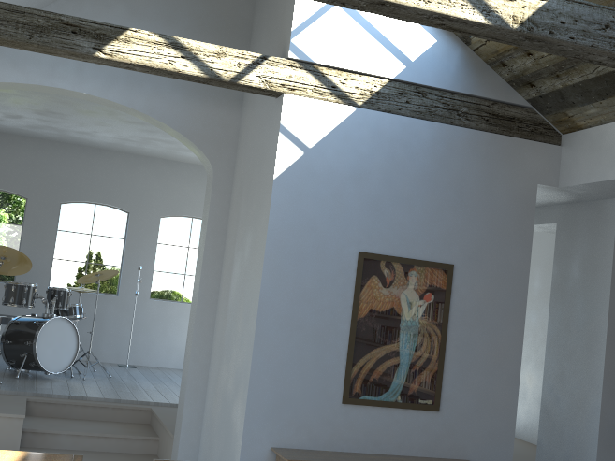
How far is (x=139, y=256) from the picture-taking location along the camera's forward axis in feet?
38.2

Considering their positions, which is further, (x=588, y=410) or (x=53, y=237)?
(x=53, y=237)

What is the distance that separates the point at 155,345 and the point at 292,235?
6.57 meters

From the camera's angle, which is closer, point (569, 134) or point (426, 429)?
point (426, 429)

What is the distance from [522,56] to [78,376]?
20.8ft

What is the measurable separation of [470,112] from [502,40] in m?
2.00

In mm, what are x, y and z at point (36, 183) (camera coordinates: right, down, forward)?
(-3698, -640, 11258)

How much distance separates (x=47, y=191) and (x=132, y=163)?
1227 millimetres

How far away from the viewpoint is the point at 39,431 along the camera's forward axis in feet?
23.6

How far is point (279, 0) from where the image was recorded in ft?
20.2

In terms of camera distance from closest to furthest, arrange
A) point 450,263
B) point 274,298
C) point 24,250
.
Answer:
point 274,298 < point 450,263 < point 24,250

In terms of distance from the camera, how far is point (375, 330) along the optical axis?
228 inches

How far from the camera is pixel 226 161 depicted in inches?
268

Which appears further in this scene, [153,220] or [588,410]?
[153,220]

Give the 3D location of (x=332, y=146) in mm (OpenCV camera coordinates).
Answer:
(175, -584, 5749)

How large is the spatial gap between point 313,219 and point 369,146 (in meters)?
0.67

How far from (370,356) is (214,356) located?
56.1 inches

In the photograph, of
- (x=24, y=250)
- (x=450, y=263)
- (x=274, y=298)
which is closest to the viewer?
(x=274, y=298)

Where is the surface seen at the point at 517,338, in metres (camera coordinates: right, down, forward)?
(1.54, 0.79, 6.14)

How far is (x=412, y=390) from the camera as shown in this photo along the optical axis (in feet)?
19.2

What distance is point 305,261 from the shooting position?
18.5ft

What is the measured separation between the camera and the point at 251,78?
18.4 feet

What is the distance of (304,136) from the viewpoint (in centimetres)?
569
